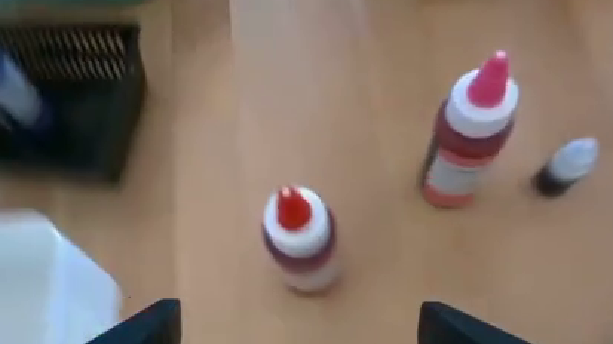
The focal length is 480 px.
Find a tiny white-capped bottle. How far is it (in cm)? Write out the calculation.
Pixel: (570, 165)
Endpoints: (537, 189), (597, 143)
Size in pixels = √((597 − 537)² + (189 − 143)²) = 76 px
Real size ≈ 4.1 cm
Depth = focal length × real size ÷ size in pixels = 480 × 4.1 ÷ 76 = 25.9 cm
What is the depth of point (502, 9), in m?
0.329
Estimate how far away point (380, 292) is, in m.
0.285
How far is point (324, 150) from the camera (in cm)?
32.1
